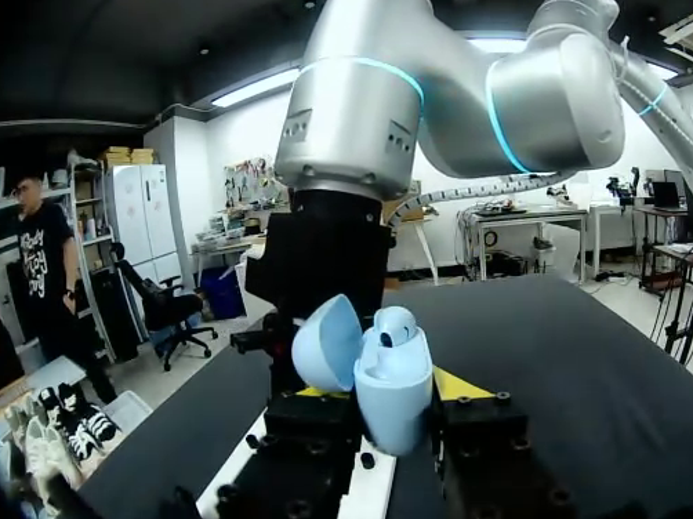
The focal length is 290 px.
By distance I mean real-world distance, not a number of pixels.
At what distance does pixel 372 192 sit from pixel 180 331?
2638 millimetres

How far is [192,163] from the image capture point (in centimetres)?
336.6

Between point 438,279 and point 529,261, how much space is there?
993mm

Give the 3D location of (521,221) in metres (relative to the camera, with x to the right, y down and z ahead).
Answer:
(1.293, -0.291, 1.887)

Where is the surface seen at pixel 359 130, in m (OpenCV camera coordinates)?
(0.005, -0.073, 0.154)

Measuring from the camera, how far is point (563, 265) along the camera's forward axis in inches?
85.95

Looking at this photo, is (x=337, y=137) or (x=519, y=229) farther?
(x=519, y=229)

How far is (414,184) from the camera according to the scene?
7.708ft

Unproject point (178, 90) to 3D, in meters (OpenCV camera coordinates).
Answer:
(-2.329, -2.155, 2.896)

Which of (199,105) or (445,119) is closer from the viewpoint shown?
(445,119)

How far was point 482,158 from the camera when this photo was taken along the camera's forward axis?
180 millimetres

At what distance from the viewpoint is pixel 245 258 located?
2.36 metres

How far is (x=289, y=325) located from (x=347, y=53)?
0.18 metres

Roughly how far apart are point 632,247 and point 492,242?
2.08m

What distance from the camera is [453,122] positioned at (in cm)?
17.5

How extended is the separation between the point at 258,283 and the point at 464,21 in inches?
125.61

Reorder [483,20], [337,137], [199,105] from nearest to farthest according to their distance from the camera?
[337,137], [483,20], [199,105]

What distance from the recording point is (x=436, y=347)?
39.2 centimetres

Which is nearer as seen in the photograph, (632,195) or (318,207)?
(318,207)

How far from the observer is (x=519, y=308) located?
443 mm

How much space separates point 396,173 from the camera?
170 millimetres

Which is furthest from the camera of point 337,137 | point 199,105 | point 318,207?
point 199,105

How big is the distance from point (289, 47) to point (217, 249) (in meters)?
2.37
